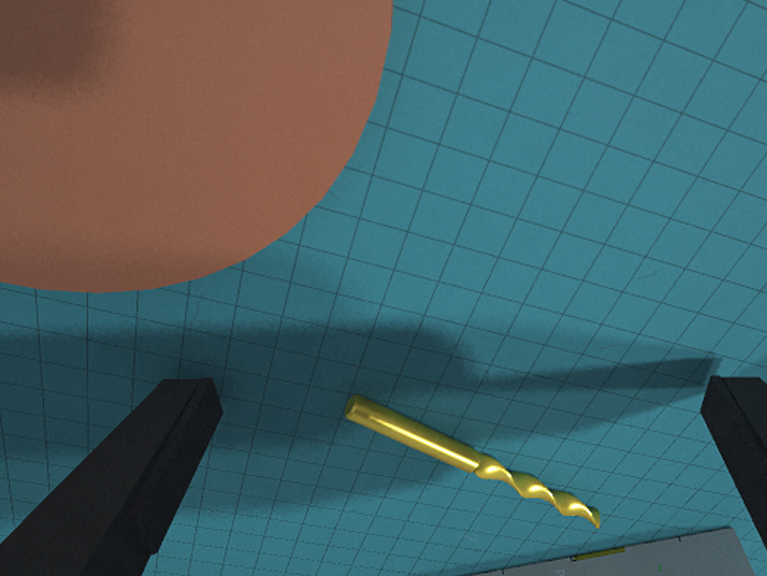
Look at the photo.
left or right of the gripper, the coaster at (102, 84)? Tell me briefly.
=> Left for the coaster.
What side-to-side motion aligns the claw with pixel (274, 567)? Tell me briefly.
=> From here, 0.052m left.
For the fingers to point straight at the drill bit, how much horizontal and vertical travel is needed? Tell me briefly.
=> Move the gripper 0.000m left and 0.019m down.
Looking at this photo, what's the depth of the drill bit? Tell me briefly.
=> 0.127m from the camera.
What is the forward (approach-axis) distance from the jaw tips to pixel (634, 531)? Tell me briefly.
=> That'd be 0.009m.
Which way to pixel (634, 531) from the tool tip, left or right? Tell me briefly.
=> It's right for pixel (634, 531).
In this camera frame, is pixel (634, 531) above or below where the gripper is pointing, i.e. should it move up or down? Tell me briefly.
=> Move down in the image.
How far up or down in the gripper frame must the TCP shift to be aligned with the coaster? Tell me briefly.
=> 0.063m up in the tool frame.
